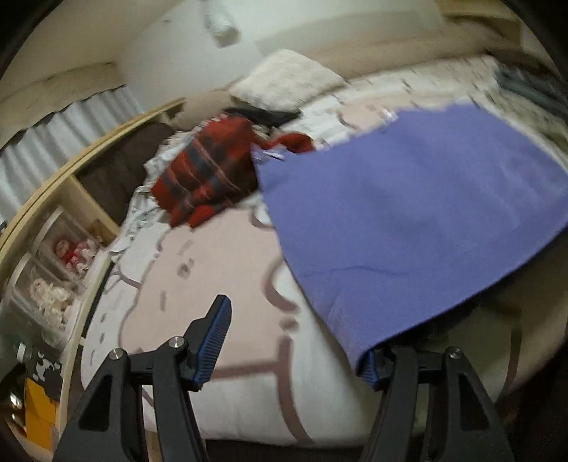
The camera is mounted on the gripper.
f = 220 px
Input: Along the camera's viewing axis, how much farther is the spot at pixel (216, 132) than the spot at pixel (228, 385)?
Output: roughly 20.4 centimetres
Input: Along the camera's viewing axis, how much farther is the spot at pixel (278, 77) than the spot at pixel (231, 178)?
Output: roughly 34.7 centimetres
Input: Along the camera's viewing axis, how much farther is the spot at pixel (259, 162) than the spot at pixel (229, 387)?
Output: roughly 19.0 centimetres
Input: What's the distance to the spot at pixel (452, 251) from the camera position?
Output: roughly 12.5 centimetres
